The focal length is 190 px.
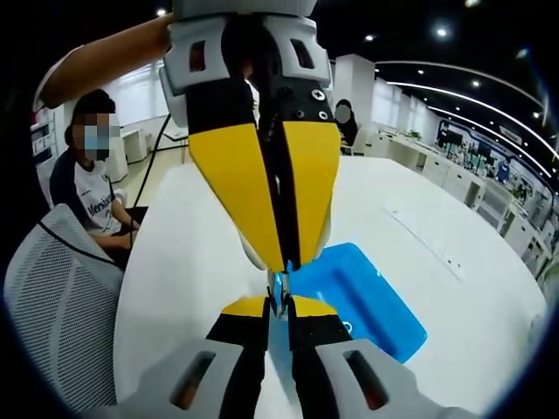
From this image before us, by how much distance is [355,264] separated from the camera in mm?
225

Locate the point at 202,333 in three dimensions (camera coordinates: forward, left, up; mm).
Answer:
(162, 89, -134)

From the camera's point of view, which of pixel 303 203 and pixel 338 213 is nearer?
pixel 303 203

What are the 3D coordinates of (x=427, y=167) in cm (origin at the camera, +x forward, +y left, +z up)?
(191.8, -203.0, 64.8)

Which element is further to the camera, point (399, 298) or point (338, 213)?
point (338, 213)

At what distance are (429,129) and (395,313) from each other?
6.55 metres

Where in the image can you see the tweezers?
(278,304)

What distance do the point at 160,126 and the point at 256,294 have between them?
4520 mm

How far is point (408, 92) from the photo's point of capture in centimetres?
368.2

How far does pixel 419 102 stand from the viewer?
3.81 metres

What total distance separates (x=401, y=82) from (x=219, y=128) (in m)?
5.93

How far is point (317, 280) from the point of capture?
23.8 centimetres

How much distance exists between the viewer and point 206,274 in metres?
0.23

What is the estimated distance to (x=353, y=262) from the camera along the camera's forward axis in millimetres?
228

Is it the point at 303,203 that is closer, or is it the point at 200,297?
the point at 303,203

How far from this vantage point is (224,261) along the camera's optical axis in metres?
0.26

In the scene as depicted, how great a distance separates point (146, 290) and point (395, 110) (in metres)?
5.91

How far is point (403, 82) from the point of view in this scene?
10.789 ft
